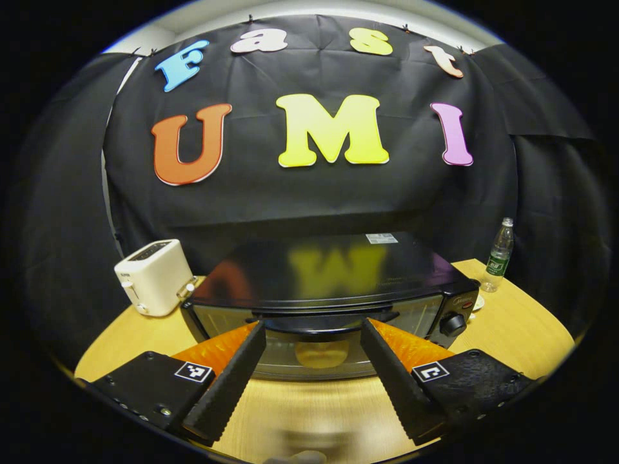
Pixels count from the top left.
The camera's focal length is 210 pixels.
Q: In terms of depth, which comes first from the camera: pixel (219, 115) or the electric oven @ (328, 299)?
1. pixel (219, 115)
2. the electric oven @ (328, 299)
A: 2.
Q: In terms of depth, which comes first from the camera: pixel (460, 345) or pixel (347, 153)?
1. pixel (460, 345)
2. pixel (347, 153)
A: 1.
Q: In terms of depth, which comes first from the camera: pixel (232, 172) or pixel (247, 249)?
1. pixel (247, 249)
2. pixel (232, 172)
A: 1.
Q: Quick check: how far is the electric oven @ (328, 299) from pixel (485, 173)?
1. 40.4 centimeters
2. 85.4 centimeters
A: 2.
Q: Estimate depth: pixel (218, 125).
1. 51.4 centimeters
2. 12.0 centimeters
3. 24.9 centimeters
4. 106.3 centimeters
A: 1.
